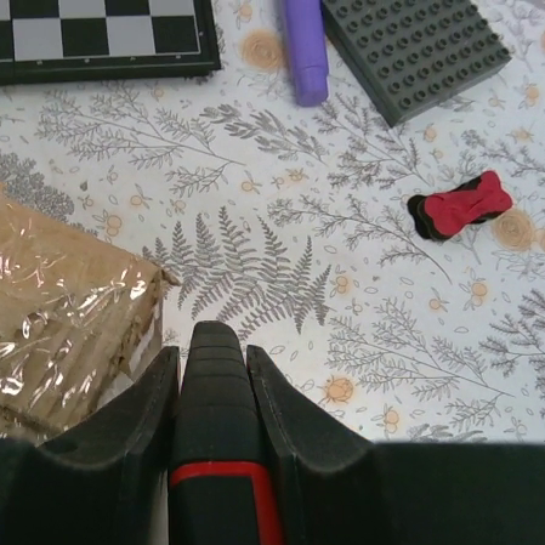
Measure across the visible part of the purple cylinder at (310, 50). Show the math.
Physical size ≈ 3.1 cm
Edge pixels: (287, 54), (326, 49)
Size in pixels = √((326 − 287)² + (54 − 49)²) = 39 px
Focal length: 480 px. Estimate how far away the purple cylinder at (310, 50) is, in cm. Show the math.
Distance from the camera = focal length × physical size / size in pixels = 480 × 3.1 / 39 = 38.2 cm
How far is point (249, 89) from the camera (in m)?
0.399
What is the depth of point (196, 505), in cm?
6.9
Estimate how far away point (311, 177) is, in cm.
38.9
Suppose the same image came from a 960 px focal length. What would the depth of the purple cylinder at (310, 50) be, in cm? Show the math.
Distance from the camera = focal length × physical size / size in pixels = 960 × 3.1 / 39 = 76.3 cm
